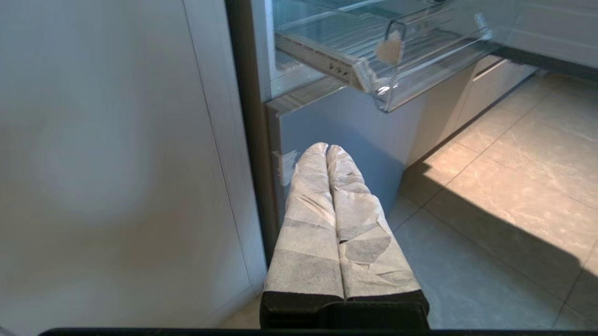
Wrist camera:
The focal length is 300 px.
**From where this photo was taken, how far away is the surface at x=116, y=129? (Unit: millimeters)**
Roughly 467 mm.

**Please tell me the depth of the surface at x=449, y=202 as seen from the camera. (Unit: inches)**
Close to 57.4 in.

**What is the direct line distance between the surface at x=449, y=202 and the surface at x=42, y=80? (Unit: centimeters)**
About 152.6 cm, straight-line.

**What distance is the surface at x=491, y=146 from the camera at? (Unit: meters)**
Depth: 1.750 m.

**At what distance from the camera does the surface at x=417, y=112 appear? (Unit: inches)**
The camera is 40.4 in from the surface at x=417, y=112.

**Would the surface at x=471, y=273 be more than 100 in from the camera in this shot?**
no

